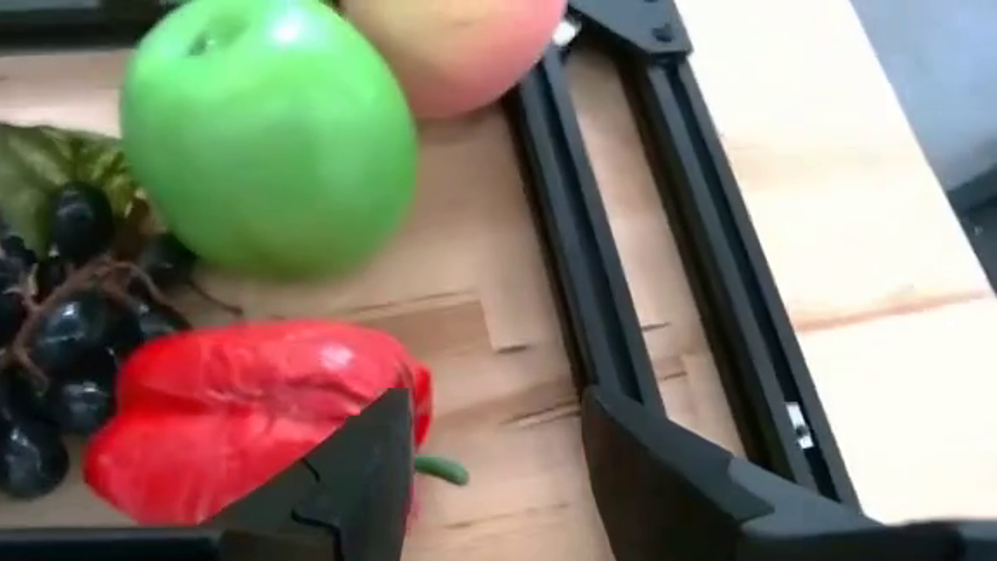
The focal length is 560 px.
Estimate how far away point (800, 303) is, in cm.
20.1
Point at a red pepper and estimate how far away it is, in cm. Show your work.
Pixel: (237, 392)
Edges: (85, 463), (406, 352)
Span in pixels = sqrt((406 - 85)^2 + (463 - 352)^2) = 340 px
Actual span: about 8.3 cm
Depth = focal length * actual span / span in pixels = 560 * 8.3 / 340 = 13.7 cm
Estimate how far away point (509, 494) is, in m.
0.180
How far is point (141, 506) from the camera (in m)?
0.132
